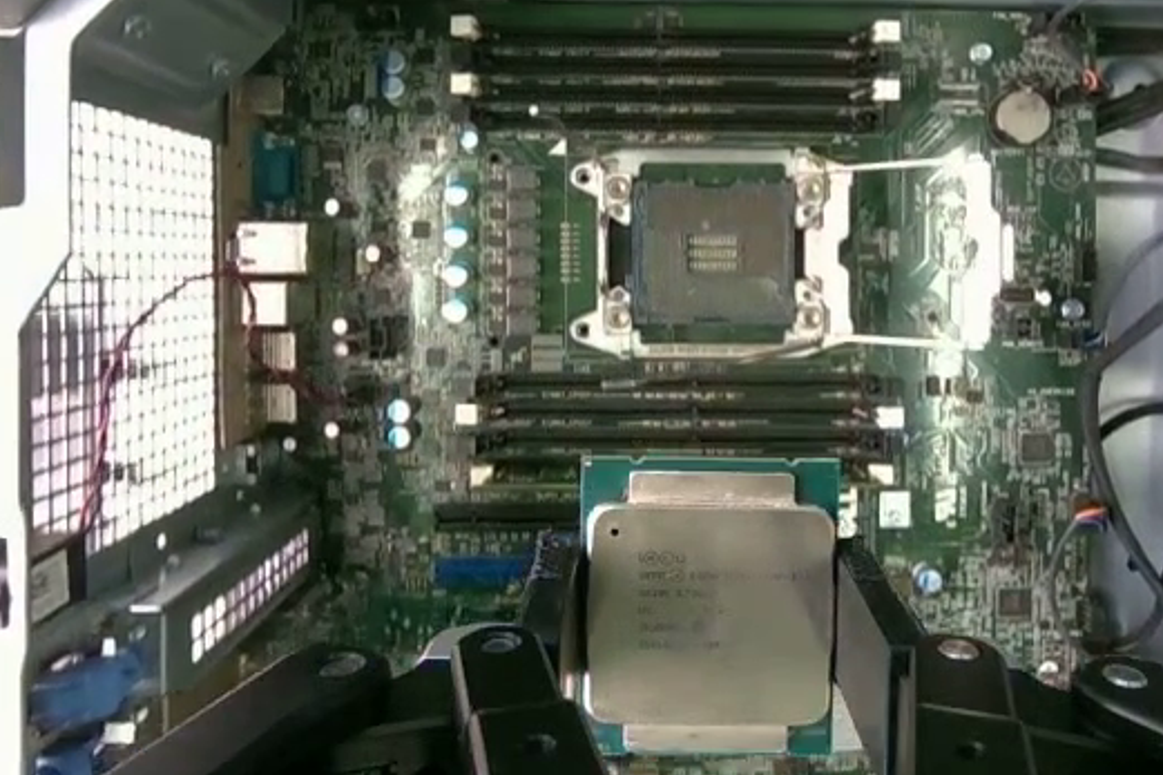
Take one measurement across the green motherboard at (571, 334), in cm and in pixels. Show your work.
True size ≈ 28.5 cm
Edges: (290, 328), (1089, 347)
Apparent size = sqrt((1089 - 290)^2 + (347 - 328)^2) = 799 px
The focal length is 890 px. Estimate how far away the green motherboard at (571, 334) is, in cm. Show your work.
Depth = focal length * true size / apparent size = 890 * 28.5 / 799 = 31.7 cm
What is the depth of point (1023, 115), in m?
0.322
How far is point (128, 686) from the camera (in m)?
0.207
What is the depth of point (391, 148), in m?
0.322
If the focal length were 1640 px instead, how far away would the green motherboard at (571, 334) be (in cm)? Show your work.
Depth = focal length * true size / apparent size = 1640 * 28.5 / 799 = 58.5 cm
